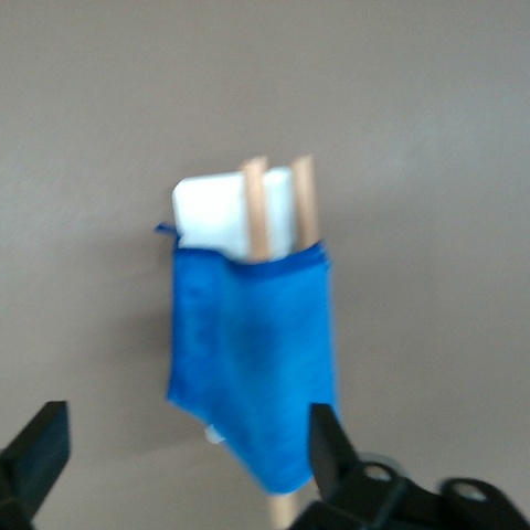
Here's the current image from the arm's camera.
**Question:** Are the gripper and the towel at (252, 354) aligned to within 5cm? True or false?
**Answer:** True.

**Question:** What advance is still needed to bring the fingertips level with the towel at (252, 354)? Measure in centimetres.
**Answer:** 12.0

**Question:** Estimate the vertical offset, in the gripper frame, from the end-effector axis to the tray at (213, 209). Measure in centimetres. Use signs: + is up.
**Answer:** +9.6

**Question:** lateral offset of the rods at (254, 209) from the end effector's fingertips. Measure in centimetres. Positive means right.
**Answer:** +3.3

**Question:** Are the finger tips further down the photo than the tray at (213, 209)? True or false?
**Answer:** True.

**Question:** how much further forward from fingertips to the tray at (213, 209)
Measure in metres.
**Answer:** 0.224

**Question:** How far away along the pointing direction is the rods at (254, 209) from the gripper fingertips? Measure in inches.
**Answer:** 3.9

